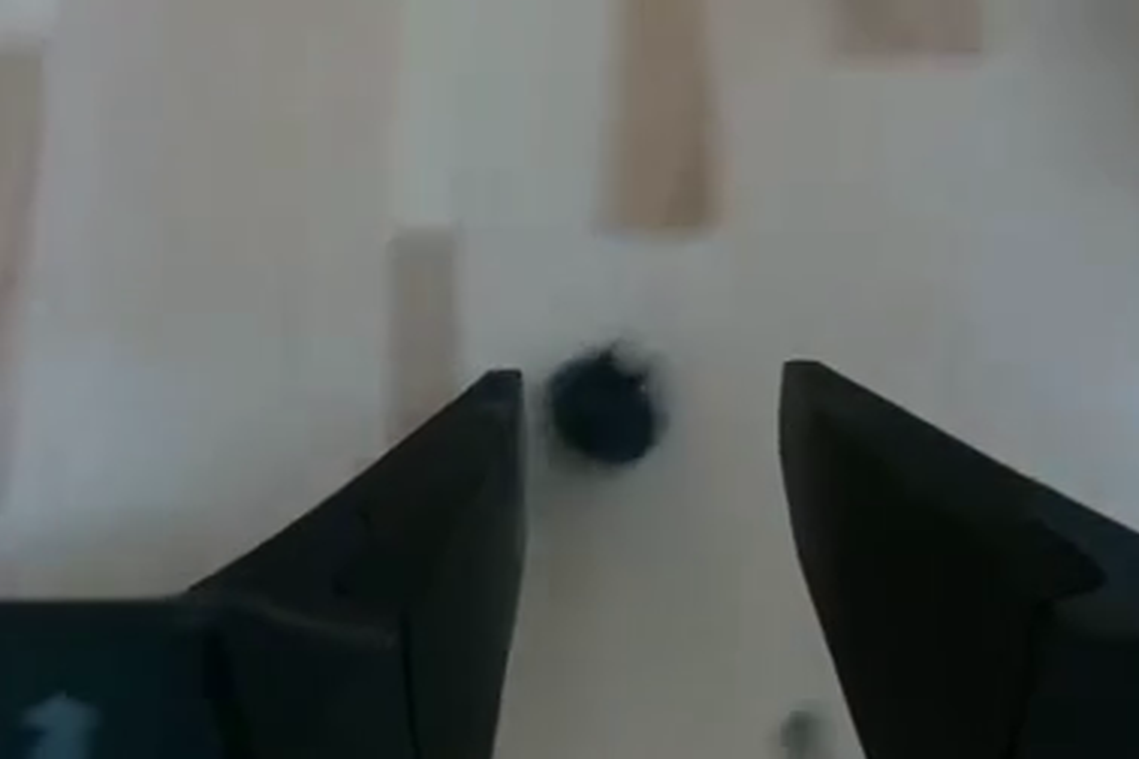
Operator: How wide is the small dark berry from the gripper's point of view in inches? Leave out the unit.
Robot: 0.6
